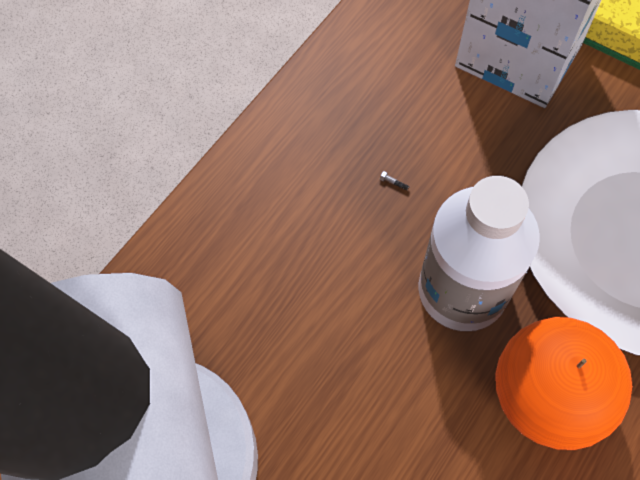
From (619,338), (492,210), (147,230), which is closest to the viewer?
(492,210)

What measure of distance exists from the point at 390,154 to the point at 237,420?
8.54 inches

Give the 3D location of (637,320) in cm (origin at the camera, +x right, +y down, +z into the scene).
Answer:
(19.7, 5.0, 50.1)

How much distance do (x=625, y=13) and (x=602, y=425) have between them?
0.994 ft

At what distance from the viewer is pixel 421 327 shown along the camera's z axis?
0.510 metres

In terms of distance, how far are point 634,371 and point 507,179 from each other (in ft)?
0.555

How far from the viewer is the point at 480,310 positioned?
0.473 m

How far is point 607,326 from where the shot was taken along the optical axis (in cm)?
49.1

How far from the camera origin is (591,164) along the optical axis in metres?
0.547

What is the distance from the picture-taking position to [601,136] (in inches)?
21.56

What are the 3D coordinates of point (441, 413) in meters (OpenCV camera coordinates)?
(0.073, 0.105, 0.488)

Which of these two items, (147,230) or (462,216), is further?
(147,230)

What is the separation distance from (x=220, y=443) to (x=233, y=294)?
0.351ft

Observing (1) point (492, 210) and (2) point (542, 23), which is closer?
(1) point (492, 210)

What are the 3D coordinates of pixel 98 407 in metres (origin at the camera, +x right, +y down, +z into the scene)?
(-0.076, 0.058, 0.278)

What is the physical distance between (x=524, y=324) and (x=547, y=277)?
0.033m

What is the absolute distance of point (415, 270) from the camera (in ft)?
1.727

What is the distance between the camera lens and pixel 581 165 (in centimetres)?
54.5

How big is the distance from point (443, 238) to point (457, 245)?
10mm

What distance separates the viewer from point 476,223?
0.411 metres

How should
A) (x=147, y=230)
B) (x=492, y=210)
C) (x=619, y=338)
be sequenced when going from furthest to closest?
(x=147, y=230) > (x=619, y=338) > (x=492, y=210)

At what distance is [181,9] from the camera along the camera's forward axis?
1.482 meters
